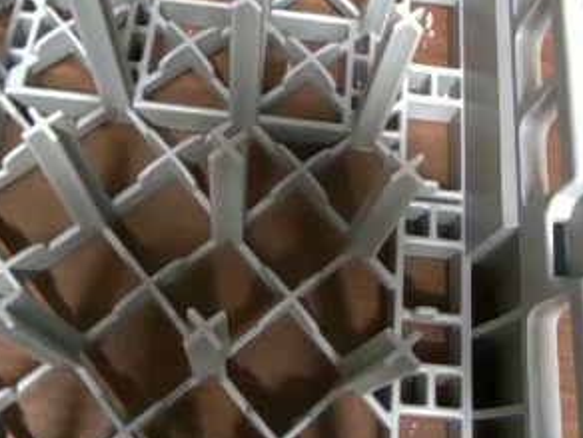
Input: how far away is the spot at <326, 149> from the camera in this shot
In cm, please.
Output: 28.8 centimetres.
Input: In this photo, does the spot at <338, 75> lie less than 15 centimetres from the point the shot was taken from? Write 1 for yes and 0 for no.
Output: 0
Input: Give me the depth of the spot at <404, 343>. In cm, please.
Output: 17.4 centimetres.
Input: What's the camera's distance to the spot at <114, 231>? In cm, please.
Output: 27.0 centimetres.
Input: What's the range from the camera to the spot at <506, 287>? In cm, please.
Output: 24.4 centimetres.
Input: What depth would a depth sensor at the camera report for the spot at <194, 419>? In cm, please.
Output: 24.9 centimetres.
Input: is the spot at <288, 277> closer than 10 centimetres to the camera
Write 1 for yes and 0 for no.
Output: 0
